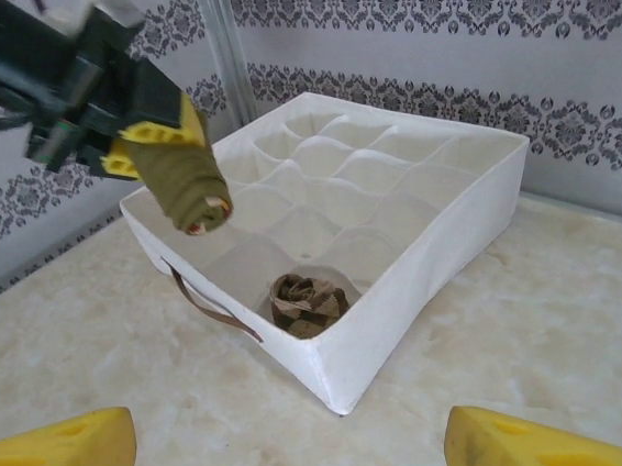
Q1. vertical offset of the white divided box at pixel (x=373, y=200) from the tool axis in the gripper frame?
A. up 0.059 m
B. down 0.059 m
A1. B

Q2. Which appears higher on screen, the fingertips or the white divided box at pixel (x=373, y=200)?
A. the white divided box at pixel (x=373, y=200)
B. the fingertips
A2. A

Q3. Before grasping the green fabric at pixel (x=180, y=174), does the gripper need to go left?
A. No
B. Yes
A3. B

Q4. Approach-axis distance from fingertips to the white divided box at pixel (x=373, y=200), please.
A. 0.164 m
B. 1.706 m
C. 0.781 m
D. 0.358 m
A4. D

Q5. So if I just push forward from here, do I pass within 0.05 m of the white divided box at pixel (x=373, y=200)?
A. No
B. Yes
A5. A

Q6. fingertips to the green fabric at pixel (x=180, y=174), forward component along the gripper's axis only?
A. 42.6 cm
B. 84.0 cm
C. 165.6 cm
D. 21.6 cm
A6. D

